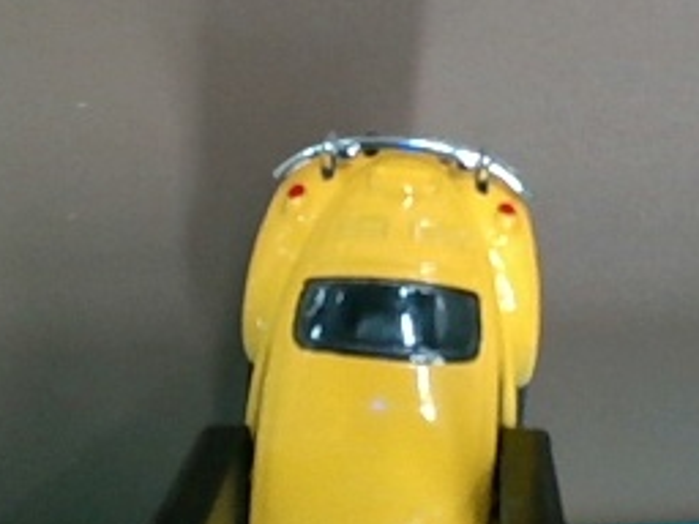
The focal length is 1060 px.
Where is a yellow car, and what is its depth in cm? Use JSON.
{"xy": [391, 301], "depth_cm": 15.2}
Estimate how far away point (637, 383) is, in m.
0.261
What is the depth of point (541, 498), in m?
0.136
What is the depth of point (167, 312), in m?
0.255
